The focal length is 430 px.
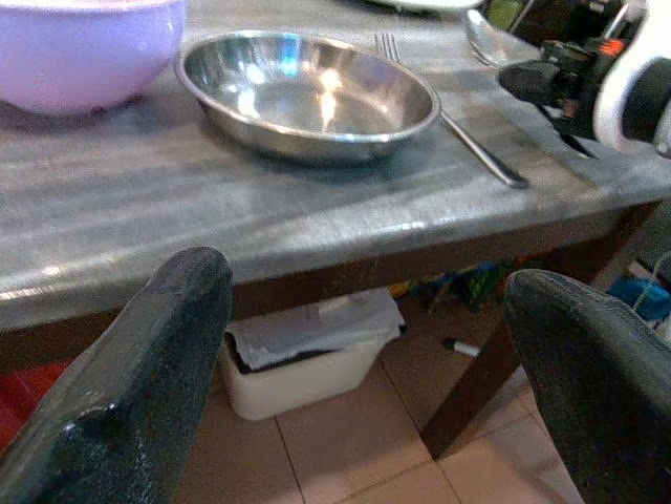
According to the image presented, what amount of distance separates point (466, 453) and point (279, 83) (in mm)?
882

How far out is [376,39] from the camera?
17.82 inches

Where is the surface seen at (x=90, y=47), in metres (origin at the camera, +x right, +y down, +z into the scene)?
(-0.113, -0.092, 0.189)

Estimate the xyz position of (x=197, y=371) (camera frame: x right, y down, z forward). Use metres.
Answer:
(-0.026, 0.022, 0.078)

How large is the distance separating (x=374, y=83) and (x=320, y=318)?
51.3 cm

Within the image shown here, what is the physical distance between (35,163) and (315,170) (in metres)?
0.14

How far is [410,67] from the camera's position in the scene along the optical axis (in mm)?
404

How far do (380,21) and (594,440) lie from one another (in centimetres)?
54.2

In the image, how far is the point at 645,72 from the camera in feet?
0.78

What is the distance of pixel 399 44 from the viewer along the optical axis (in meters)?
0.45

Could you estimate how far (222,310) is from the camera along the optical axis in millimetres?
91

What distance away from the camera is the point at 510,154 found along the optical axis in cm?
30.4

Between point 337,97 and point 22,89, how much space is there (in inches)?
7.18

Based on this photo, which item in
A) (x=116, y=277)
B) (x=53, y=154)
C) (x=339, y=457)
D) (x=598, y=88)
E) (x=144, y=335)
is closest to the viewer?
(x=144, y=335)

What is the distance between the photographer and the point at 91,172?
0.21 meters

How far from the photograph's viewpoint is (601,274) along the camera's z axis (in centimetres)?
45.4

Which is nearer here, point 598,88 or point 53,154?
point 53,154

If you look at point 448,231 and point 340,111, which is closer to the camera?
point 448,231

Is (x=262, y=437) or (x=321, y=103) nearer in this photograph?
(x=321, y=103)

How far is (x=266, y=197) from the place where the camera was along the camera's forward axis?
21.8cm

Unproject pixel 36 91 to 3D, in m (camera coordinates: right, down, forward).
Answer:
(-0.144, -0.076, 0.198)

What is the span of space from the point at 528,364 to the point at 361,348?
734 millimetres

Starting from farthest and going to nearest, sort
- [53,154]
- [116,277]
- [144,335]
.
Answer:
1. [53,154]
2. [116,277]
3. [144,335]
